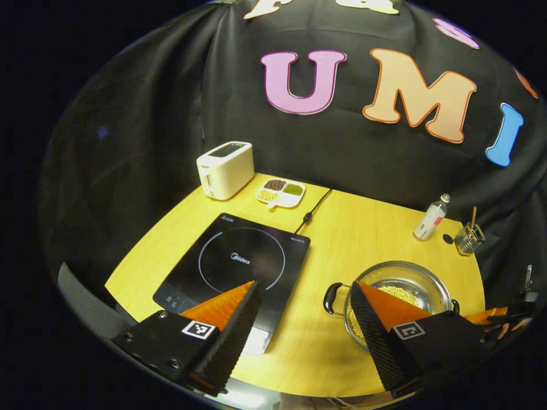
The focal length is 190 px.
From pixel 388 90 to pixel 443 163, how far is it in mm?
339

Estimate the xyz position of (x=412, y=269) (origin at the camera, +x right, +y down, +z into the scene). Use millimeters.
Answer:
(323, 179, 315)

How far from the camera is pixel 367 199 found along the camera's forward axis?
0.633m

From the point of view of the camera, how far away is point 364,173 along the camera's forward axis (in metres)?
0.592

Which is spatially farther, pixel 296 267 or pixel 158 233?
pixel 158 233

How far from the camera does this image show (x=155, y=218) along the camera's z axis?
746 millimetres

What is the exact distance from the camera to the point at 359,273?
1.263ft

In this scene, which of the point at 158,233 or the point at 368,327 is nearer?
the point at 368,327

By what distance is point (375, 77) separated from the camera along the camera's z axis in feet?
1.159

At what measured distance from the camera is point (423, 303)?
0.259 metres

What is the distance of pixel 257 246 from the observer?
1.325 ft

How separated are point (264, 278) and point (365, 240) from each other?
32.1cm

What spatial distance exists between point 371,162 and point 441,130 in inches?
11.60

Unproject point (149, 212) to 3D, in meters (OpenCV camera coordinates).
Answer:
(-0.584, 0.033, 0.705)

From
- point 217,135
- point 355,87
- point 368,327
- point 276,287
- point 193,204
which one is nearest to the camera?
point 368,327

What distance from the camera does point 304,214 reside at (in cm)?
56.5

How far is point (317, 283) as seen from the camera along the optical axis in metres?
0.373

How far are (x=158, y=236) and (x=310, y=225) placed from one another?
1.521ft

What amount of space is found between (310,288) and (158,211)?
0.768 metres

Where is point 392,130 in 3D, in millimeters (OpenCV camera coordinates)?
(366, -277, 442)

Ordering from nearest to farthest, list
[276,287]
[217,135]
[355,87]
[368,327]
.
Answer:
[368,327] → [276,287] → [355,87] → [217,135]

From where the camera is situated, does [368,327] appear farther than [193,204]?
No

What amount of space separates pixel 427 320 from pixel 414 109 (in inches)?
23.96
